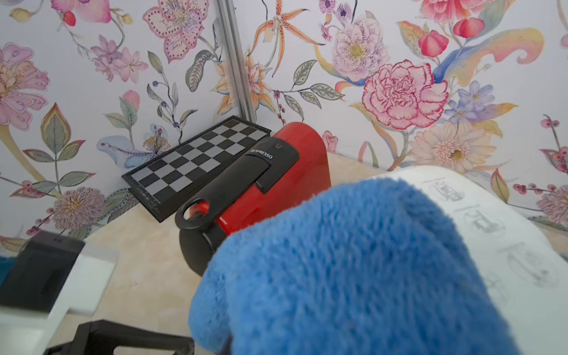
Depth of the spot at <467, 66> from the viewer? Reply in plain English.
The camera depth at the spot at <467, 66> is 0.417 m.
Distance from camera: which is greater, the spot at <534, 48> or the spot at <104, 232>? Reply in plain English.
Out of the spot at <534, 48> and the spot at <104, 232>, the one further from the camera is the spot at <104, 232>.
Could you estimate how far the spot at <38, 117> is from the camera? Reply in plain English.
The spot at <38, 117> has a depth from the camera of 0.502 m.
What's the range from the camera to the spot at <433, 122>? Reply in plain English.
The distance between the lens and the spot at <433, 122> is 0.497 m.
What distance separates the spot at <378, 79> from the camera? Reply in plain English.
From the viewpoint of this photo, the spot at <378, 79> is 0.522 m away.
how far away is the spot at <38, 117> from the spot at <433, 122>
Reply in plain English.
The estimated distance from the spot at <38, 117> to the spot at <433, 122> is 0.706 m.
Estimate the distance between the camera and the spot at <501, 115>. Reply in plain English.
The camera sees the spot at <501, 115> at a depth of 0.422 m.
